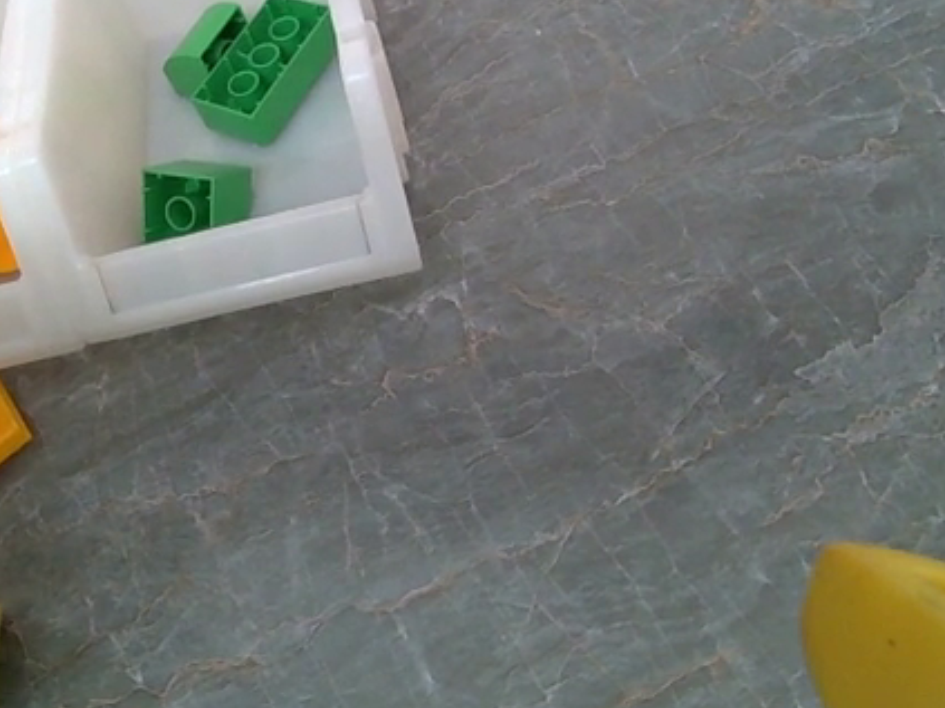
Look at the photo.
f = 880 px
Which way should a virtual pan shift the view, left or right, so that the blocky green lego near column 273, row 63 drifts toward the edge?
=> right
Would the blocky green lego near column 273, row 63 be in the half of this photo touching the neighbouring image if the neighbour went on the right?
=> no
